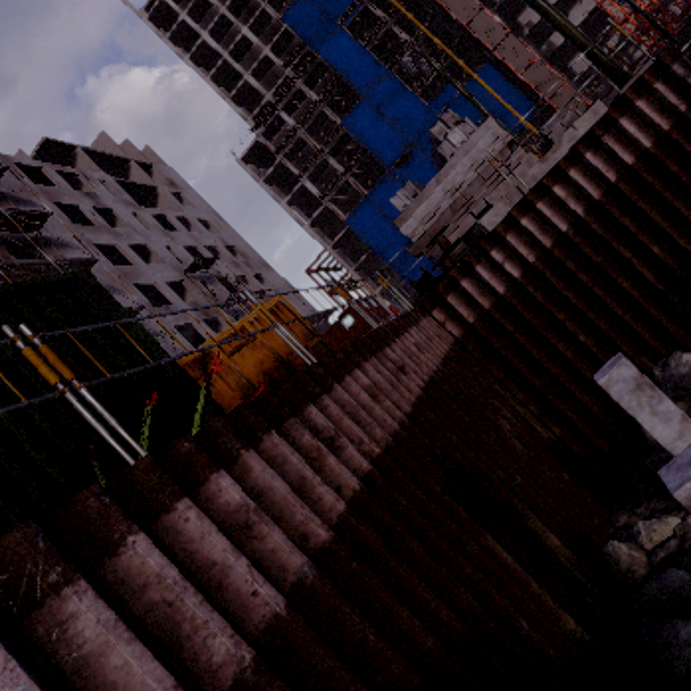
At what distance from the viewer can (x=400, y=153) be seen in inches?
2831

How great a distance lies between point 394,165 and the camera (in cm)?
7229

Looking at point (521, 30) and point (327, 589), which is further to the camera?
point (521, 30)

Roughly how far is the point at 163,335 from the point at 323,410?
116 ft

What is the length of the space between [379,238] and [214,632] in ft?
237

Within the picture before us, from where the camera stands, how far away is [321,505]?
204 inches

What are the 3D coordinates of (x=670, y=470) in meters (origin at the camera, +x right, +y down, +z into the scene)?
(3.04, 1.16, 5.89)

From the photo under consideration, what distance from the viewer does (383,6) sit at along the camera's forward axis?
7576 cm

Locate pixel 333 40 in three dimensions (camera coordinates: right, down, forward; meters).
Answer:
(-1.31, -35.15, 72.03)

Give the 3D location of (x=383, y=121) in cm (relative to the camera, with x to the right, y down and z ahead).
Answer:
(438, -2571, 7192)

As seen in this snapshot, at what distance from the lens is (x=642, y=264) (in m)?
14.1

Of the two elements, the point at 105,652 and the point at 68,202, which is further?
the point at 68,202

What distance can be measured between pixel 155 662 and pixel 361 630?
165 cm

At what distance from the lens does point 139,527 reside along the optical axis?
369 centimetres

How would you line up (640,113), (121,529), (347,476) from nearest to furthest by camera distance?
(121,529), (347,476), (640,113)

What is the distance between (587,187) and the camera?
1417 centimetres

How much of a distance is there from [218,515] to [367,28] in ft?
271

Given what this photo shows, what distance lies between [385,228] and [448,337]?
2359 inches

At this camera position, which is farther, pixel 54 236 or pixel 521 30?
pixel 521 30

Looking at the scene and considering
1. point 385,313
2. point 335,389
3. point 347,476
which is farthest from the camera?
point 385,313

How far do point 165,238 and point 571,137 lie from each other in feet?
141

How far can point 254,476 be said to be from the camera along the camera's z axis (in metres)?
4.76

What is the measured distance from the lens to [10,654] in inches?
100
